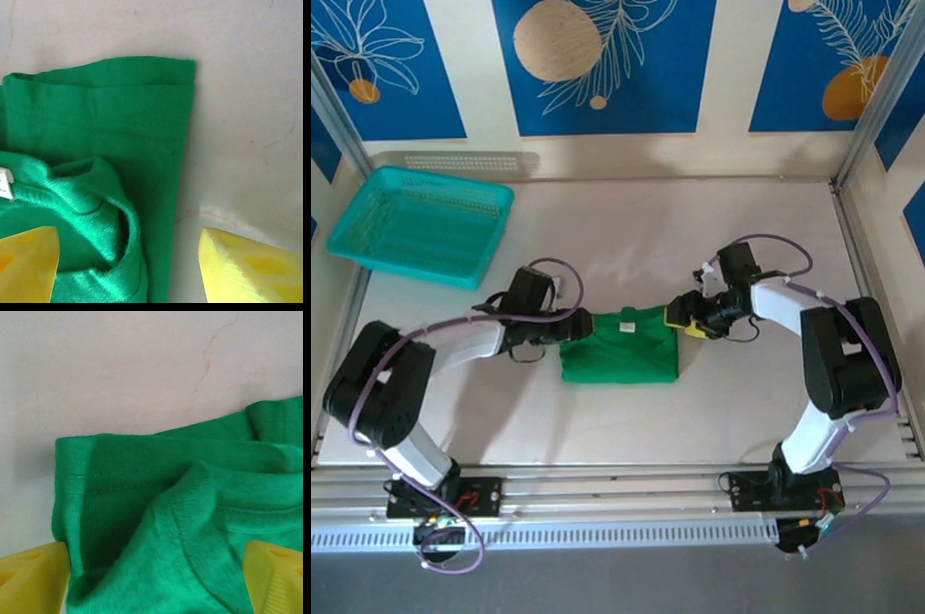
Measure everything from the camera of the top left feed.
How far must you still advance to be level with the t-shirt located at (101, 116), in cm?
4.2
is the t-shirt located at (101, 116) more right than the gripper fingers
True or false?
False
